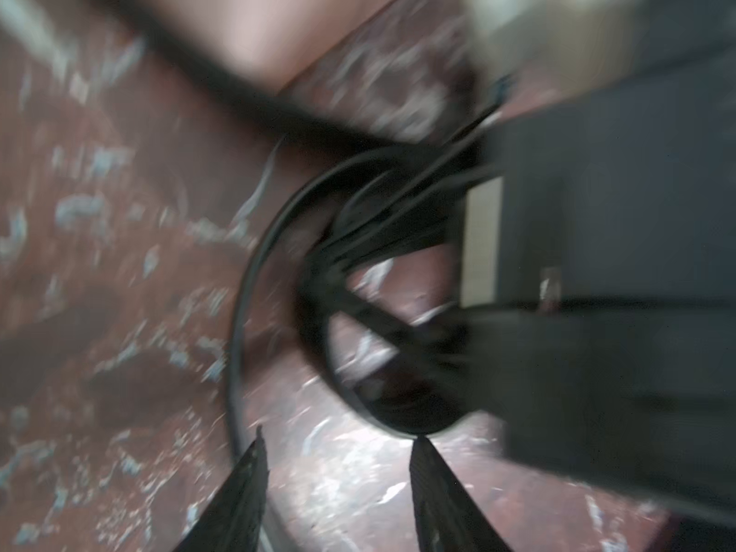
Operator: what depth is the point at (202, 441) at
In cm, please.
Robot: ~12.7 cm
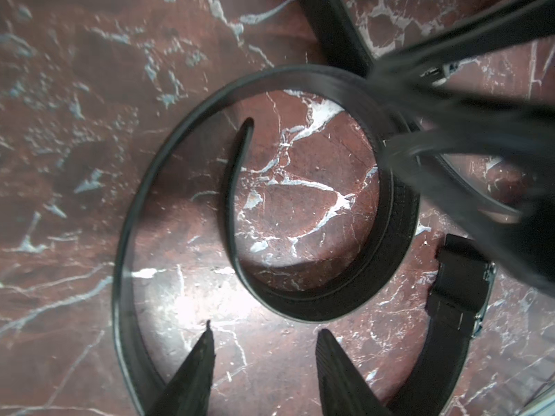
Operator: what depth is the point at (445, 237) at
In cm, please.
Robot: ~24.1 cm
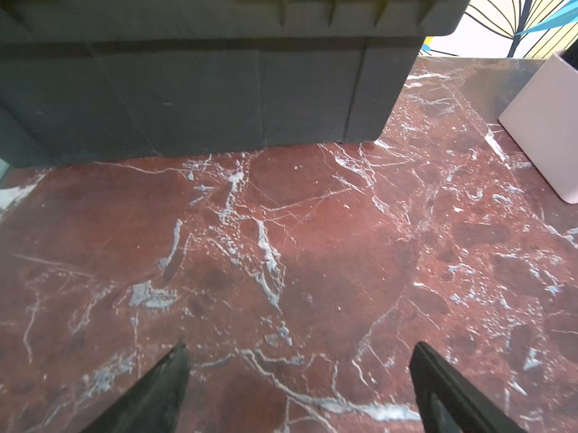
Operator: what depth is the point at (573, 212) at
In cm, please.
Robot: ~21.2 cm
